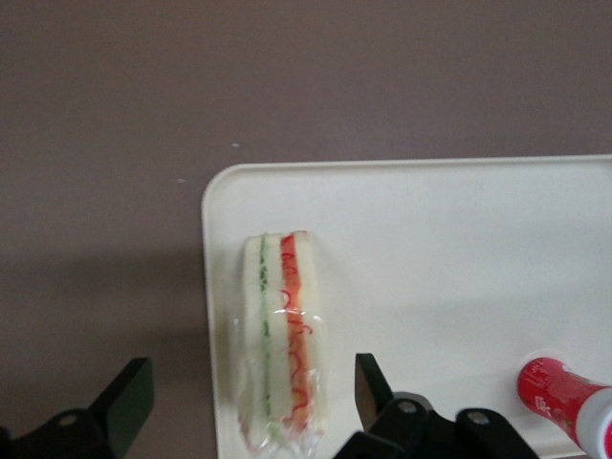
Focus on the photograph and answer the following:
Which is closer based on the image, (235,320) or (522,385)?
(235,320)

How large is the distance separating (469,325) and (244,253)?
0.643ft

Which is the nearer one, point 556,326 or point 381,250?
point 381,250

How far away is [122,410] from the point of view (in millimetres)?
119

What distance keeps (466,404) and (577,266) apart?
6.05 inches

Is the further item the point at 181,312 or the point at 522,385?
the point at 522,385

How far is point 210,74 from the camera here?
0.279m

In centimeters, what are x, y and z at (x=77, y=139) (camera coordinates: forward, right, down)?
(27.0, -16.9, -7.0)

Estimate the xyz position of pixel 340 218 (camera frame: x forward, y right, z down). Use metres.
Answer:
(0.294, 0.025, -0.013)

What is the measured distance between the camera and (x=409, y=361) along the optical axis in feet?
1.002

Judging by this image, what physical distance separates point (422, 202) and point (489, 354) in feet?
0.468

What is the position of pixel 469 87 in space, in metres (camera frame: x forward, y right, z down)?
(0.304, 0.133, -0.121)

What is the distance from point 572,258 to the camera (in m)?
0.320

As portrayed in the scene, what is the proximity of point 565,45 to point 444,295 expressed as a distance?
0.770ft

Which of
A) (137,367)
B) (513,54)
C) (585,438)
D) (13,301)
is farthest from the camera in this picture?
(513,54)

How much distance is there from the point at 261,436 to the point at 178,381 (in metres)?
0.102

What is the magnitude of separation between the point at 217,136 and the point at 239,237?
79 mm

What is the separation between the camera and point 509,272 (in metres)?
0.313

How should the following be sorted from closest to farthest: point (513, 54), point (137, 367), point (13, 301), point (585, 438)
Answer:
point (137, 367)
point (585, 438)
point (13, 301)
point (513, 54)

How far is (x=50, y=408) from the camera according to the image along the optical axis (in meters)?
0.275

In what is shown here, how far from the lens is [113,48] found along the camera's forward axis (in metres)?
0.270

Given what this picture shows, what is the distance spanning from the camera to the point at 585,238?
1.053 feet

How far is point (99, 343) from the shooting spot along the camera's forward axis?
0.278 metres
